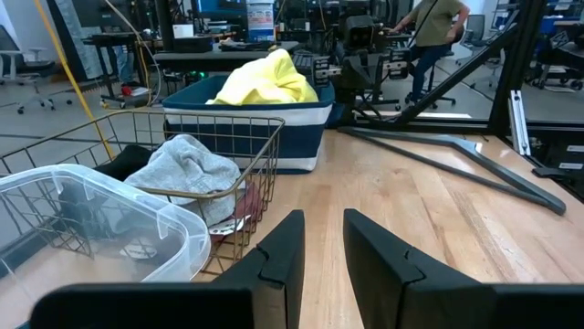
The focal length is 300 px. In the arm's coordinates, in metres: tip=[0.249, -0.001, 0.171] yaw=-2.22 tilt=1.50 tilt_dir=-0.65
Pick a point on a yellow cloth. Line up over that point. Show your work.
Yellow cloth: at (266, 82)
Spot straight below the gripper: below the image
Error right in the image ≈ -0.059 m
Error up in the image ≈ 0.428 m
Image right, in the arm's axes = (cos(yaw), sin(yaw)) = (cos(-2.22), sin(-2.22)) = (-0.605, -0.797)
Image up, in the arm's axes = (-sin(yaw), cos(yaw)) = (0.797, -0.605)
Move = error right · image right + error up · image up = -0.059 · (-0.605, -0.797) + 0.428 · (0.797, -0.605) = (0.377, -0.212) m
Target = tip + move = (0.249, -0.001) + (0.377, -0.212) = (0.626, -0.213) m
Distance to move = √(0.377² + (-0.212)²) = 0.433 m
Already lined up (within 0.02 m)? 0.433 ≥ 0.02, so no
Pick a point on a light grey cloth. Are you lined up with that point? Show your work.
Light grey cloth: at (185, 169)
Spot straight below the gripper: below the image
Error right in the image ≈ -0.143 m
Error up in the image ≈ 0.232 m
Image right, in the arm's axes = (cos(yaw), sin(yaw)) = (cos(-2.22), sin(-2.22)) = (-0.605, -0.797)
Image up, in the arm's axes = (-sin(yaw), cos(yaw)) = (0.797, -0.605)
Move = error right · image right + error up · image up = -0.143 · (-0.605, -0.797) + 0.232 · (0.797, -0.605) = (0.271, -0.026) m
Target = tip + move = (0.249, -0.001) + (0.271, -0.026) = (0.520, -0.027) m
Distance to move = √(0.271² + (-0.026)²) = 0.272 m
Lined up (within 0.02 m)? 0.272 ≥ 0.02, so no
